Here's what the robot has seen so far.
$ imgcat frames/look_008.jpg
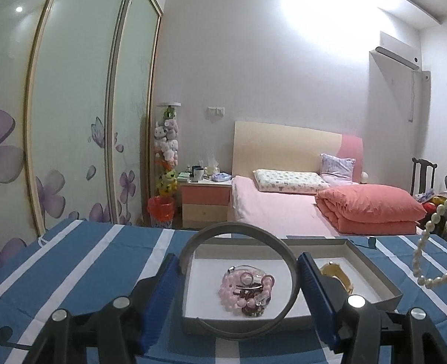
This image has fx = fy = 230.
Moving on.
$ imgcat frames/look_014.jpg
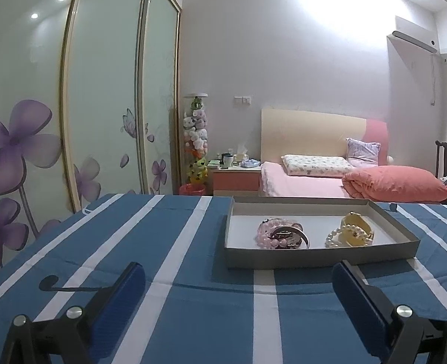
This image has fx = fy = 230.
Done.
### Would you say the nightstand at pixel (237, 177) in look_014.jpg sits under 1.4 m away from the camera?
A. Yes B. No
B

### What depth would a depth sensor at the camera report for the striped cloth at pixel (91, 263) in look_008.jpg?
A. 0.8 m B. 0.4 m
B

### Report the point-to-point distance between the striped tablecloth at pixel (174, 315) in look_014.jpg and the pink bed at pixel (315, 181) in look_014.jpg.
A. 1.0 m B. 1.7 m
B

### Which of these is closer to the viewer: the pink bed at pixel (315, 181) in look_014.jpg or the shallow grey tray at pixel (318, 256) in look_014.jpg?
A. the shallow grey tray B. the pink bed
A

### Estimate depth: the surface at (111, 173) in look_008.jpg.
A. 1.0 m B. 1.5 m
B

